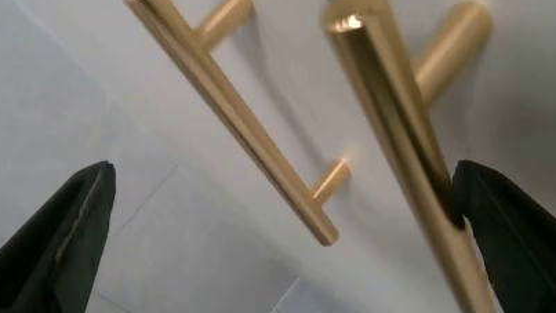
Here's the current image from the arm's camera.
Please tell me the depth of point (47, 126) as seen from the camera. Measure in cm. Approximately 53.2 centimeters
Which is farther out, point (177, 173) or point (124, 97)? Point (177, 173)
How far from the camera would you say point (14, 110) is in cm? Approximately 50.7 centimeters
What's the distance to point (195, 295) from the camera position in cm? Approximately 73.3 centimeters
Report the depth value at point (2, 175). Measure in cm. Approximately 51.7 centimeters
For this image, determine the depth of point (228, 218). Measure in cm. Approximately 72.5 centimeters
